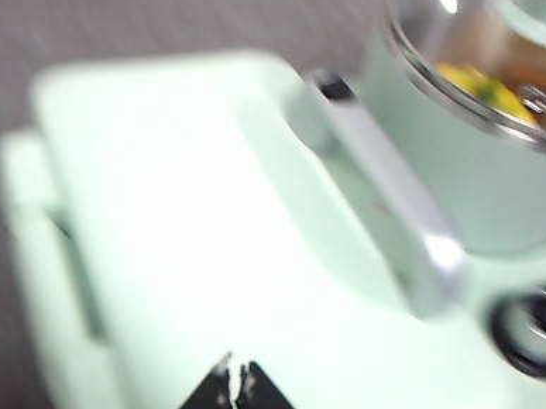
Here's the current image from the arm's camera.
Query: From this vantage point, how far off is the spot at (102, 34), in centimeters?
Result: 53.2cm
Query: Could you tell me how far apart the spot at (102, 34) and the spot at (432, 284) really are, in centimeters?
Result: 36.9cm
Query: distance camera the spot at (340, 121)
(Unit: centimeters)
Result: 32.5cm
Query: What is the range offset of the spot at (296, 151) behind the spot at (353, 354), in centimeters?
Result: 7.8cm
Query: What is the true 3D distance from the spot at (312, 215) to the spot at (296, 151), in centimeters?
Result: 4.6cm
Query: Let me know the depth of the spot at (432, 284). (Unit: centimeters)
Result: 28.6cm
